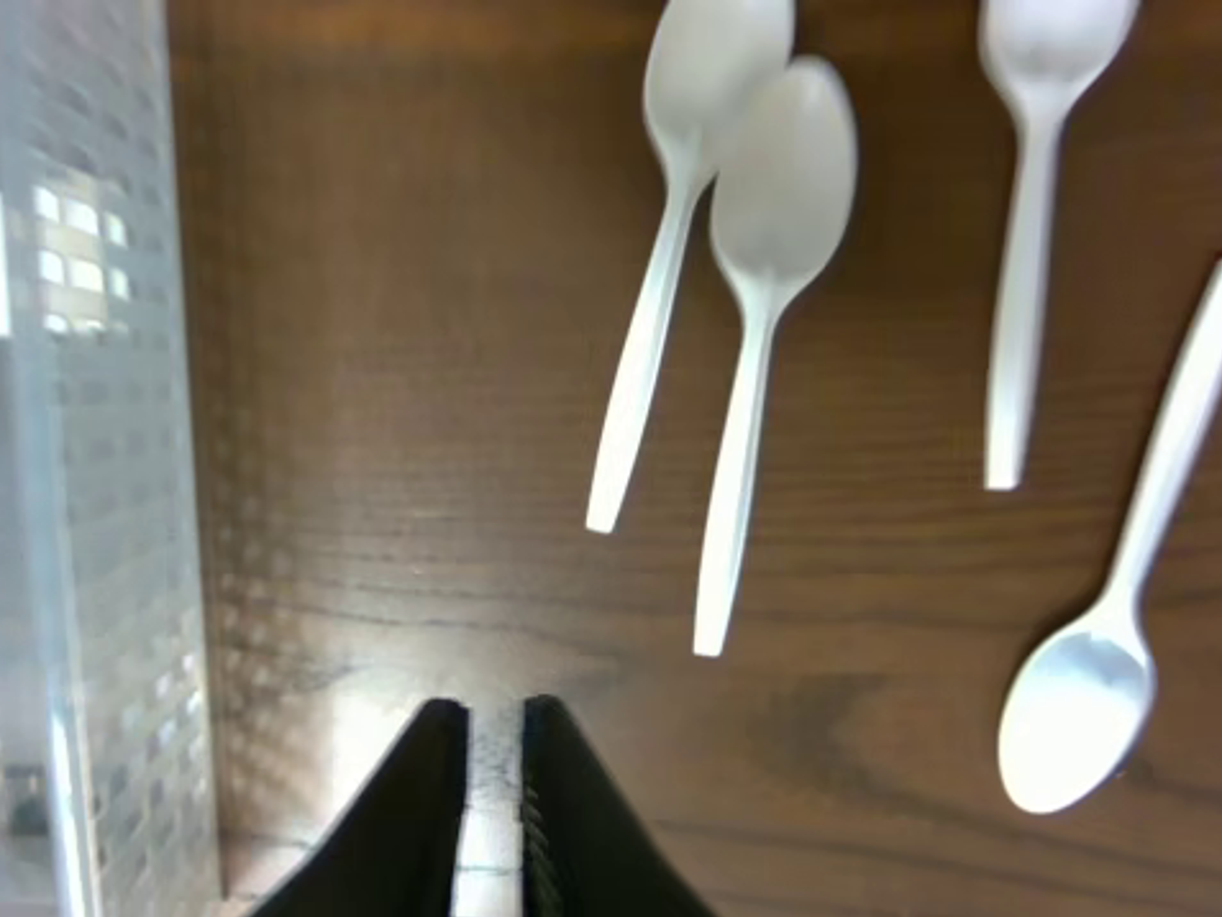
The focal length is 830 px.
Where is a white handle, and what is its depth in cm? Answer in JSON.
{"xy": [654, 311], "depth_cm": 24.4}
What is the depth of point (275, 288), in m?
0.253
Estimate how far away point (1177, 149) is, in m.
0.229
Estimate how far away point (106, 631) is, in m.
0.245
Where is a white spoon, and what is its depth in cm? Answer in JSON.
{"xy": [1087, 680], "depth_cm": 24.1}
